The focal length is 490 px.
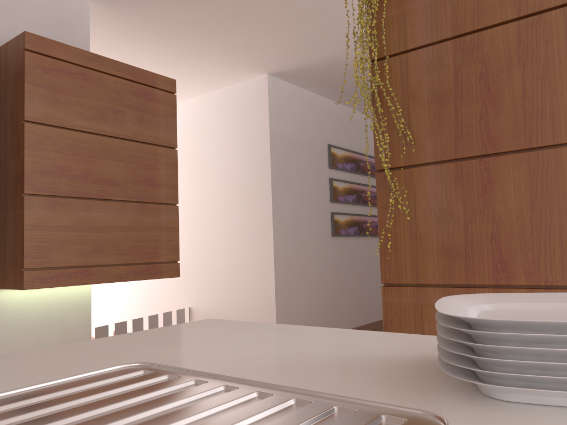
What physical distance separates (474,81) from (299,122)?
126 inches

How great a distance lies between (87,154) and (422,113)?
5.54 feet

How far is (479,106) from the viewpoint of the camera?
1.53 meters

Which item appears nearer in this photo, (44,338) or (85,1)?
(44,338)

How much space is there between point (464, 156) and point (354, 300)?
383cm

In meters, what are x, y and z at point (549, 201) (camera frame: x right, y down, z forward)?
(0.76, -0.03, 1.40)

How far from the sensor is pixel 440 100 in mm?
1610

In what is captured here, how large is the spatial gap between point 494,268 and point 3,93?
2341mm

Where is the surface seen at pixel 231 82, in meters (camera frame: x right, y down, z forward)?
(-0.48, -1.20, 4.53)

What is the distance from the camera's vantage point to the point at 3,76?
2.42 metres

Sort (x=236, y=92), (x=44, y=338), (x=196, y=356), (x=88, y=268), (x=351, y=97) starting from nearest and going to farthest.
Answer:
(x=196, y=356) < (x=88, y=268) < (x=44, y=338) < (x=236, y=92) < (x=351, y=97)

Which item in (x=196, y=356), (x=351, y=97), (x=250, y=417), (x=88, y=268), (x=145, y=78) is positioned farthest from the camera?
(x=351, y=97)

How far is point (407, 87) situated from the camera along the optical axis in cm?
168

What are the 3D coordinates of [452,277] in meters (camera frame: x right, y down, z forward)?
(0.54, 0.21, 1.56)

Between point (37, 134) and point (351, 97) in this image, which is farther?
point (351, 97)

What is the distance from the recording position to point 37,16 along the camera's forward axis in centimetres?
272

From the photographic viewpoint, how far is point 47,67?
7.75 feet

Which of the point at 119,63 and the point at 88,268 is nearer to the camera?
the point at 88,268

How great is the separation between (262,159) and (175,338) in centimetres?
362

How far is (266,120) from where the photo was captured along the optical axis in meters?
4.32

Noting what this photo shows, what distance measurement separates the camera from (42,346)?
2603 millimetres

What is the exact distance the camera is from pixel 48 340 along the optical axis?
263 centimetres

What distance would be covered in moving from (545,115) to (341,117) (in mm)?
3964
